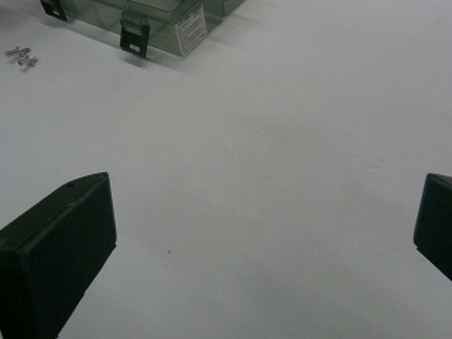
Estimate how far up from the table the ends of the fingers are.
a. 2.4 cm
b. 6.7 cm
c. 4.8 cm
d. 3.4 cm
b.
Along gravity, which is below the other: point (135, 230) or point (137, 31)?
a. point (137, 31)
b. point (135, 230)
b.
